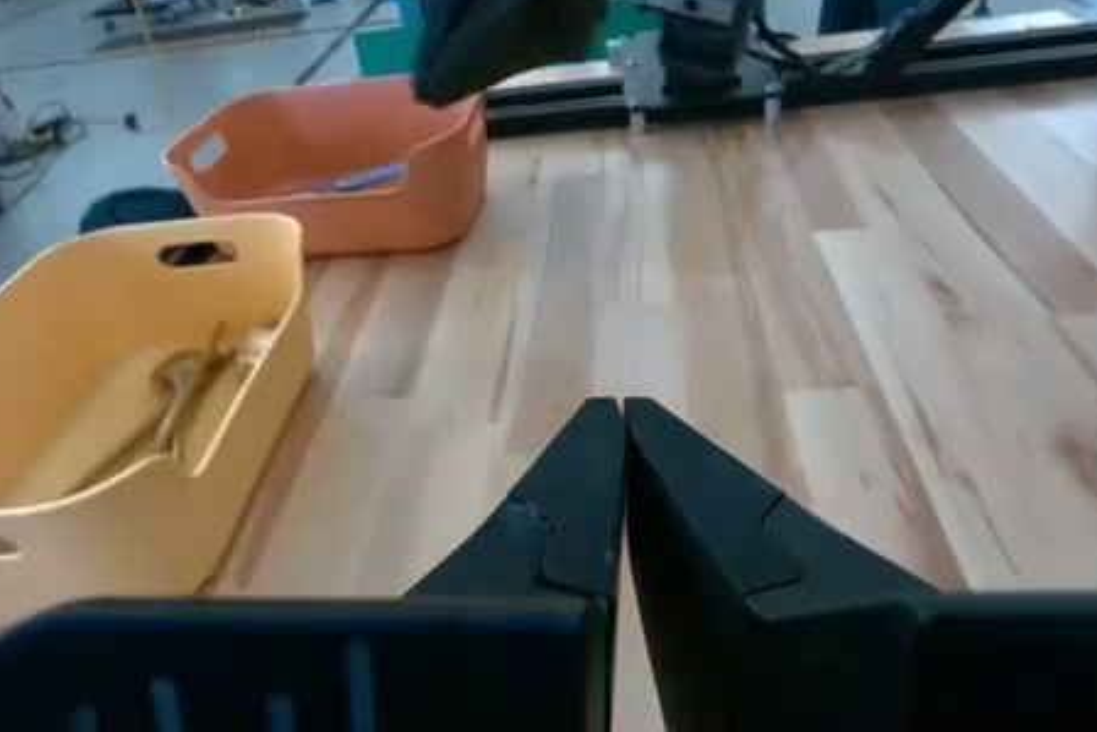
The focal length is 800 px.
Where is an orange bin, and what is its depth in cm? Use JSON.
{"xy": [336, 155], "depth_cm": 63.2}
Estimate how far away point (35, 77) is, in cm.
463.3
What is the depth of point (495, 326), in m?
0.446
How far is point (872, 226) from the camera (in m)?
0.479
